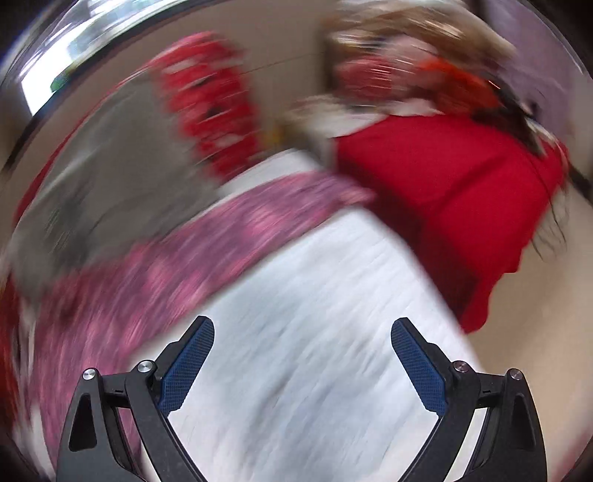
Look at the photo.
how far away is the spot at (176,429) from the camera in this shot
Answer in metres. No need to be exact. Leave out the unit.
0.14
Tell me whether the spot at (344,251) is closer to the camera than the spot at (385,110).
yes
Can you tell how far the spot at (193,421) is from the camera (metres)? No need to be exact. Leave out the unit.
0.15
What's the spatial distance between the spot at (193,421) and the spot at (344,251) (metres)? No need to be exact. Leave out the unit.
0.22
